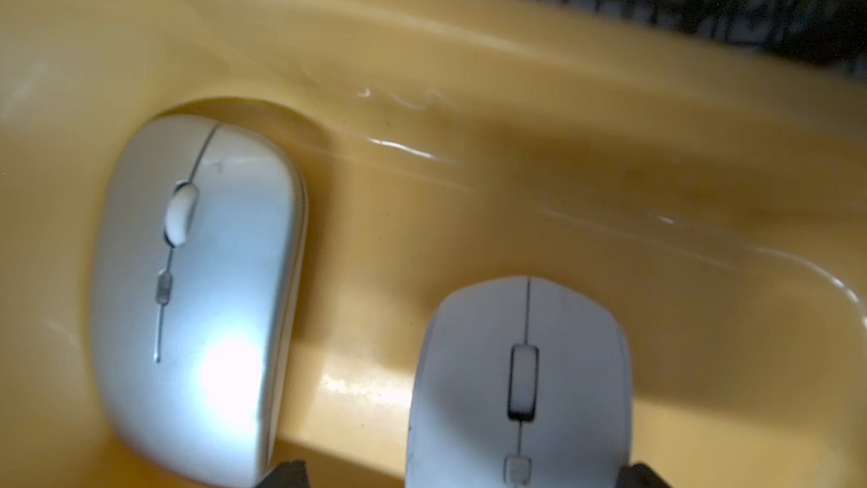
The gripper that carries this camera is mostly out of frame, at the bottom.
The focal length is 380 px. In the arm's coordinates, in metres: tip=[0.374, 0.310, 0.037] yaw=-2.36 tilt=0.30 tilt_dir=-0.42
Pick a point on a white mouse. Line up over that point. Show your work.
White mouse: at (521, 408)
Going straight down, the gripper lands at: (469, 482)
Error right in the picture ≈ 0.013 m
Error up in the picture ≈ 0.017 m
Picture right, in the arm's axes = (cos(yaw), sin(yaw)) = (cos(-2.36), sin(-2.36)) = (-0.710, -0.704)
Picture up, in the arm's axes = (-sin(yaw), cos(yaw)) = (0.704, -0.710)
Move = error right * picture right + error up * picture up = 0.013 * (-0.710, -0.704) + 0.017 * (0.704, -0.710) = (0.003, -0.021) m
New position = tip + move = (0.374, 0.310) + (0.003, -0.021) = (0.377, 0.289) m
Length of the move = sqrt(0.003^2 + (-0.021)^2) = 0.021 m
Already lined up (within 0.02 m)? 0.021 >= 0.02, so no
